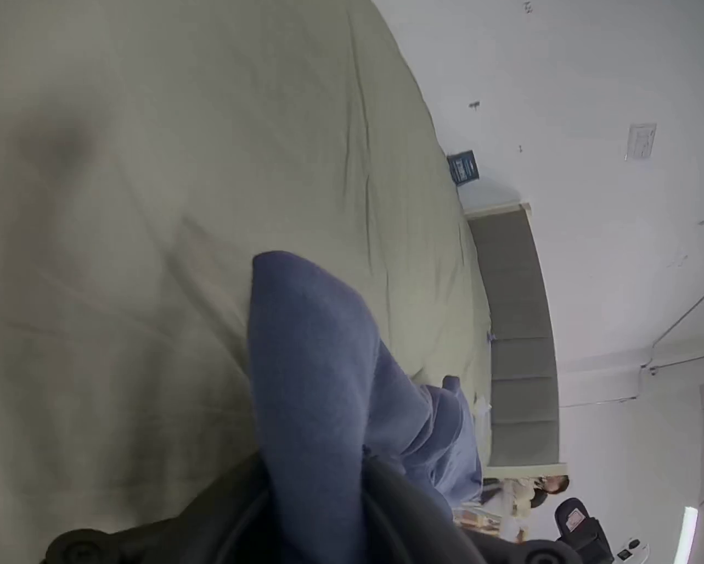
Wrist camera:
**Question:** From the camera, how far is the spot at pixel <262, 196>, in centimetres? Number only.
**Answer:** 15.7

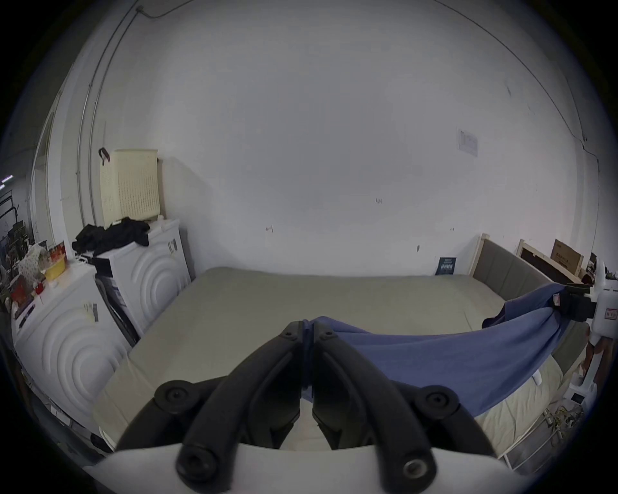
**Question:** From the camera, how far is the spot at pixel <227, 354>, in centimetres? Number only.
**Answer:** 54.0

